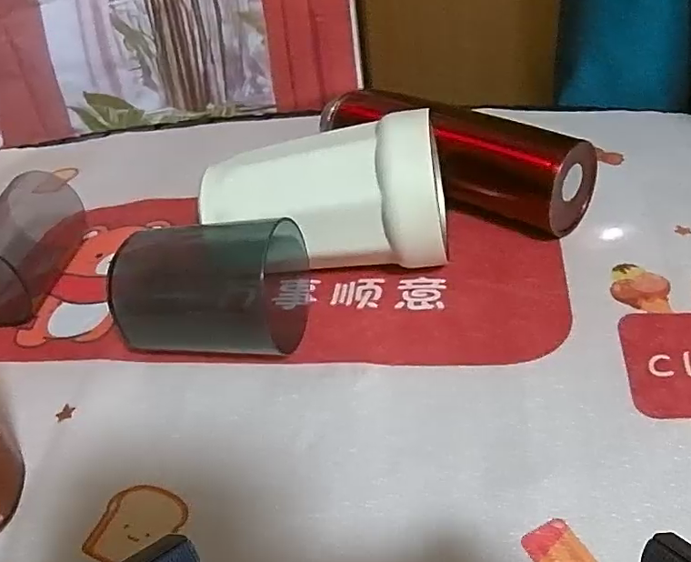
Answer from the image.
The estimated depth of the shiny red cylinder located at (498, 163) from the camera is 0.390 m.
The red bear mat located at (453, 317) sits 0.355 m from the camera.
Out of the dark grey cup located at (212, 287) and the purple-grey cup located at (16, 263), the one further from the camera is the purple-grey cup.
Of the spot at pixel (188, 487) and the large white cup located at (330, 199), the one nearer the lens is the spot at pixel (188, 487).
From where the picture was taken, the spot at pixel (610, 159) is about 0.478 m away.
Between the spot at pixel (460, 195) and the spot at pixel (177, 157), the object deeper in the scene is the spot at pixel (177, 157).
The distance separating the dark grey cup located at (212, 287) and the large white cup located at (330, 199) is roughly 0.079 m.
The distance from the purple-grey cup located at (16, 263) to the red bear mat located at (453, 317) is 0.261 m.
